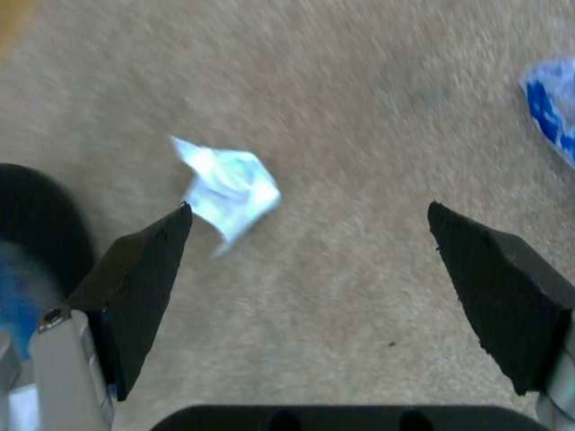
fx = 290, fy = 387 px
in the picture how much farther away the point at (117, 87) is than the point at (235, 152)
roughly 8.2 cm

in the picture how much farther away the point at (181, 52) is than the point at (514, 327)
roughly 26.0 cm

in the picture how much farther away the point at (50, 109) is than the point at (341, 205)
roughly 10.1 cm

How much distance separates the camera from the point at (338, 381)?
roughly 28.0 cm

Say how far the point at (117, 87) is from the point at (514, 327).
roughly 42.2 cm

